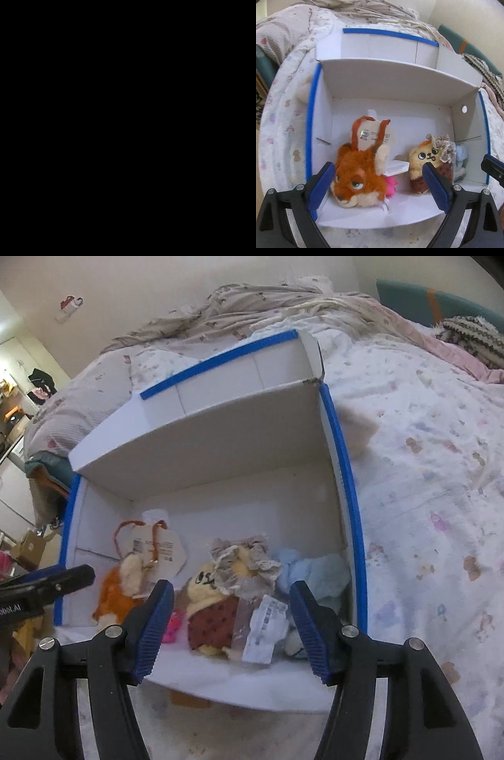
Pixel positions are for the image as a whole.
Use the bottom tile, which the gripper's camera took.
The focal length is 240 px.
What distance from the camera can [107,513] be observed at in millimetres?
324

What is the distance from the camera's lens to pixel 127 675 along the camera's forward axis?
0.053m

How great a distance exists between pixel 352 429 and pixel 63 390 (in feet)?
3.274

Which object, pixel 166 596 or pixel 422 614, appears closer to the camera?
pixel 166 596

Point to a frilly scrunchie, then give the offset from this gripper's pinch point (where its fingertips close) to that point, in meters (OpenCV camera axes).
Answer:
(258, 579), offset (0.015, 0.013, 0.067)

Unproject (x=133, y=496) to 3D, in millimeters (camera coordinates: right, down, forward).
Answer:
(-197, -21, 362)

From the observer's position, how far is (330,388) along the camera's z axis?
1.557 ft

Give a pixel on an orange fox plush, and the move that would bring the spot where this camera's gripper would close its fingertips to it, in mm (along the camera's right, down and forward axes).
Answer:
(114, 597), offset (-149, 58, 104)

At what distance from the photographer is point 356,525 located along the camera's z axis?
12.5 cm

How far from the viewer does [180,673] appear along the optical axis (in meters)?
0.152

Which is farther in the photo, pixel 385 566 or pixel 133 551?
pixel 133 551

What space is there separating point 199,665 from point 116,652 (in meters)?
0.146

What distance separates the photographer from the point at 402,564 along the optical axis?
219mm

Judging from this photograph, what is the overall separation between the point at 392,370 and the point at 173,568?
66.2cm

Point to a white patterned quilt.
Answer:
(447, 488)

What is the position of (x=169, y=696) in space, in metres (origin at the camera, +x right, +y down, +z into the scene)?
(-0.095, 0.227, 0.209)

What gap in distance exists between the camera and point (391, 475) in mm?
281

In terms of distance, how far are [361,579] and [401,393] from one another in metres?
0.470

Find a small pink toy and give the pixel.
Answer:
(173, 625)

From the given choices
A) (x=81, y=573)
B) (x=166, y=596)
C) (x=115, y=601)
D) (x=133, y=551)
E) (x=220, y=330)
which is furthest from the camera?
(x=220, y=330)

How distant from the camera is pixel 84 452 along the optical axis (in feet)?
0.970
